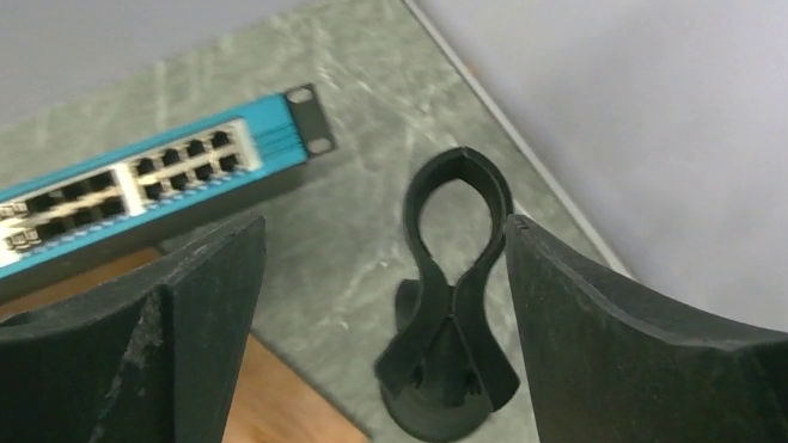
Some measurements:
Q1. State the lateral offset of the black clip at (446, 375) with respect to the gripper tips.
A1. right 2.3 cm

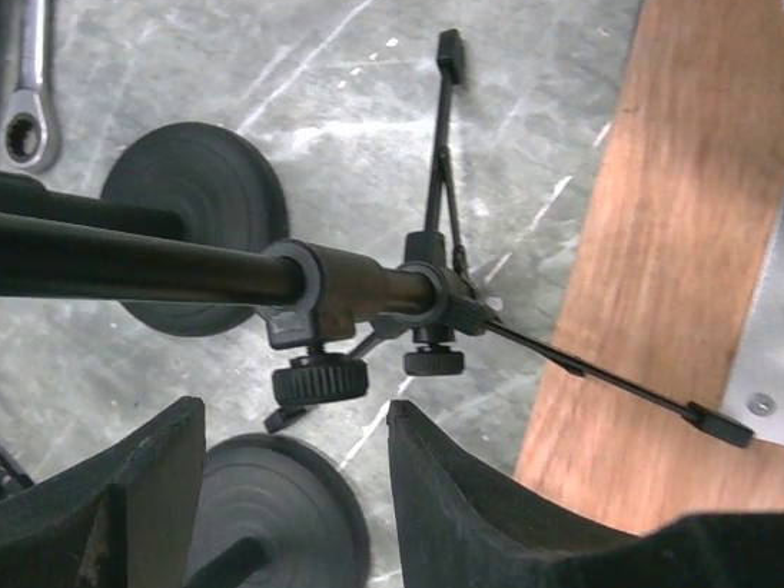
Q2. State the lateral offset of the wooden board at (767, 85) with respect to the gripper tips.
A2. right 16.8 cm

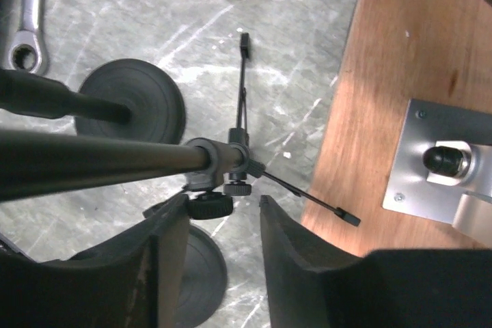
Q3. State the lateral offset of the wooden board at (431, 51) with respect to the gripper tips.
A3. right 17.6 cm

